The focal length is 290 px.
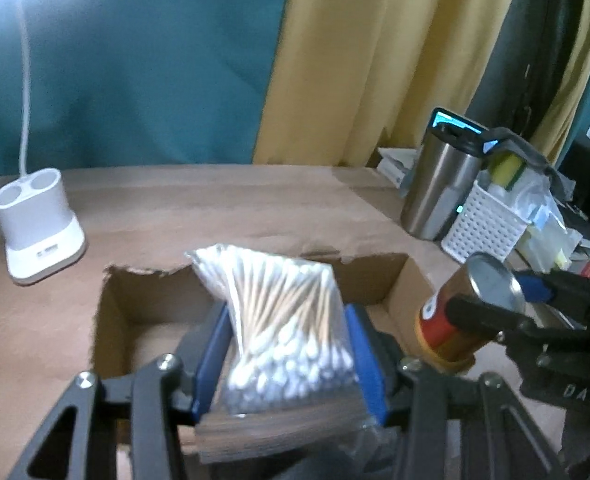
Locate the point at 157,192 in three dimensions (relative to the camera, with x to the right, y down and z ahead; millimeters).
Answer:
(-191, -66, 359)

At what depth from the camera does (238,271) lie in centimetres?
11.1

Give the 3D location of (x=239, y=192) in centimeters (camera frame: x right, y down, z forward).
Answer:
(-7.9, -6.8, 39.9)

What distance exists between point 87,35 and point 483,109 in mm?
1108

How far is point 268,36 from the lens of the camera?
318mm

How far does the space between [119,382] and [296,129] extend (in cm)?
44.2

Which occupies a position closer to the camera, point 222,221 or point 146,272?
point 146,272

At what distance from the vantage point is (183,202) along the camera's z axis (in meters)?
0.35

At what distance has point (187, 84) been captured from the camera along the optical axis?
334 millimetres

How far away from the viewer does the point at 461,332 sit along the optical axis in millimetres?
135

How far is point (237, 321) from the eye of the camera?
0.09 m

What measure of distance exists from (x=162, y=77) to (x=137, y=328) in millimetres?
318

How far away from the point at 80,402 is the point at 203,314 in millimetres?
173

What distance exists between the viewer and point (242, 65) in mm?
341

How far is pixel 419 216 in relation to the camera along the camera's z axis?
1.254 feet

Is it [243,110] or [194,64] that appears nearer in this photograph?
[194,64]

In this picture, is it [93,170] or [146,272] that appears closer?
[146,272]

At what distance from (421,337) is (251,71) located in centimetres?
38.3

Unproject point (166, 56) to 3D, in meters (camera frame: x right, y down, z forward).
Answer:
(-0.168, -0.243, 0.291)

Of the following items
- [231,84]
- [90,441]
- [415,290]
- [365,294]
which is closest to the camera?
[90,441]

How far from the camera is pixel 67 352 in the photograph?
0.549ft

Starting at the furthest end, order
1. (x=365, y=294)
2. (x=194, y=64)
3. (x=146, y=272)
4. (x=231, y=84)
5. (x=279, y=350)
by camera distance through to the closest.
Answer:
(x=231, y=84) > (x=194, y=64) > (x=365, y=294) > (x=146, y=272) > (x=279, y=350)

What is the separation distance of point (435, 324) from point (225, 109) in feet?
1.27
